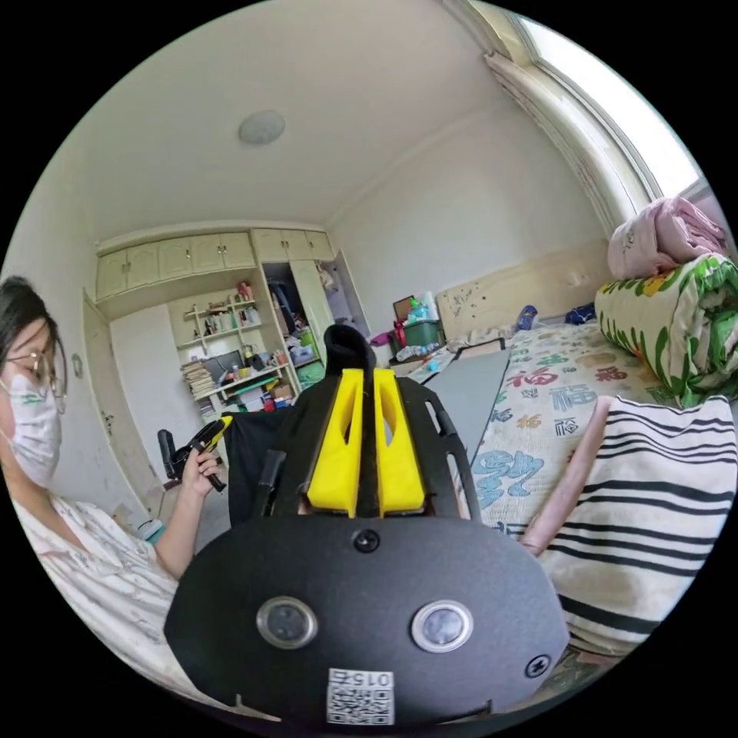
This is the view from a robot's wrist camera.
depth from camera for point <386, 185>
Use m.
Answer:
3.20 m
Checking: how far is point <430, 231> from my camera right now? Use m.
Answer:
3.08 m
Does the camera see point <460, 381> from a shorter distance than point <463, 219>?
Answer:
yes
Which of these two is further from the camera: point <480, 257>, point <312, 347>?
Answer:
point <312, 347>
What's the range from the camera to point <521, 208>? Use m.
Answer:
2.07 m
Point <430, 231> from point <463, 219>, distance? Use m.
Answer:
0.60 m
Report the point-to-point distance between point <312, 347> and point <480, 257>. Use m.
Answer:
3.28 m
